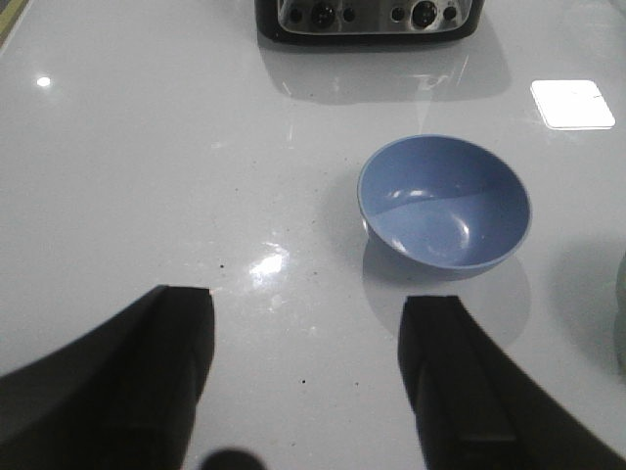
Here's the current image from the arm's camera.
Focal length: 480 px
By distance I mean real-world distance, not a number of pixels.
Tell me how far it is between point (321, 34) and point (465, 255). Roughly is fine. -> 12 inches
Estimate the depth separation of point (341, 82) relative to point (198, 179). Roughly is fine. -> 4 inches
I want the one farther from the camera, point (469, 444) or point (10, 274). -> Point (10, 274)
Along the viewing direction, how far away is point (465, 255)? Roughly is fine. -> 16 inches
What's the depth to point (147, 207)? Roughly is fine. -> 17 inches
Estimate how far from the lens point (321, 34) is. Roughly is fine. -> 22 inches
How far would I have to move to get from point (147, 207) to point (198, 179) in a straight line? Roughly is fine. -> 2 inches
